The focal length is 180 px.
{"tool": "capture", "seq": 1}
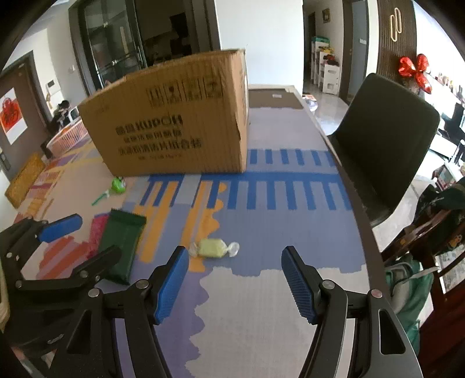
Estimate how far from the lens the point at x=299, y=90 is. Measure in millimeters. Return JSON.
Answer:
{"answer_mm": 1144}
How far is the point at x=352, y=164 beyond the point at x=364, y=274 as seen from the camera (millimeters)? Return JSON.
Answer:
{"answer_mm": 437}
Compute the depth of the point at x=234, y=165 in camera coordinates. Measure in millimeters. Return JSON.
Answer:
{"answer_mm": 224}
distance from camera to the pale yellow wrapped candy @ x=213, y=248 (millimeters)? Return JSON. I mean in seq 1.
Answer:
{"answer_mm": 162}
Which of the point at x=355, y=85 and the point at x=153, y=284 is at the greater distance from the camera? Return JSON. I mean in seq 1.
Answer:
{"answer": "point at x=355, y=85"}
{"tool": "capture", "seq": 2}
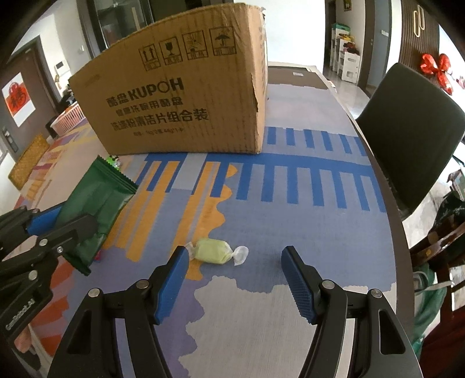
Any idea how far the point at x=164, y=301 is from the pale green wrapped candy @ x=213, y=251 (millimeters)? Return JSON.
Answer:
{"answer_mm": 58}
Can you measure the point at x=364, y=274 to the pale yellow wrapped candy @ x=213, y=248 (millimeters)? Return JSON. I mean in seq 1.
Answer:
{"answer_mm": 153}
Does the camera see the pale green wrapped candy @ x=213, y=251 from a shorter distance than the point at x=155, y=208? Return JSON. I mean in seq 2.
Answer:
{"answer": true}
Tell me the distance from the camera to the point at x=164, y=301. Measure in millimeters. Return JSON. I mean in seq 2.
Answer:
{"answer_mm": 69}
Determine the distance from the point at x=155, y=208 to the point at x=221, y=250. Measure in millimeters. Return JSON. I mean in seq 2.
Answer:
{"answer_mm": 85}
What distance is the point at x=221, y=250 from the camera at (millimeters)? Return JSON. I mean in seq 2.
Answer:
{"answer_mm": 123}
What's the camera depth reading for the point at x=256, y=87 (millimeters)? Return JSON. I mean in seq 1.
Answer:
{"answer_mm": 526}
